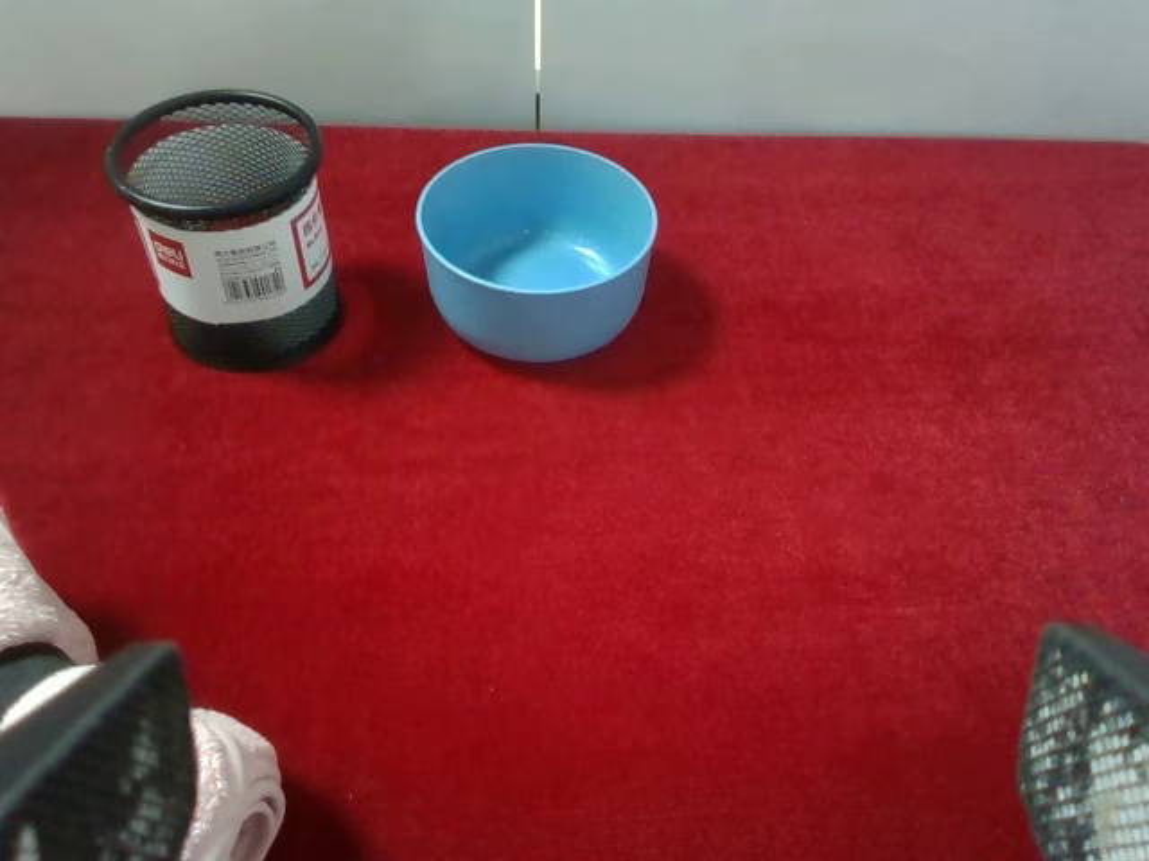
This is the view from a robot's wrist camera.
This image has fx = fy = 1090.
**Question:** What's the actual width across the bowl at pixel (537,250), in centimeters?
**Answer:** 11.1cm

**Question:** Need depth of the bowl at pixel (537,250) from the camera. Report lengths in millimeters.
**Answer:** 581mm

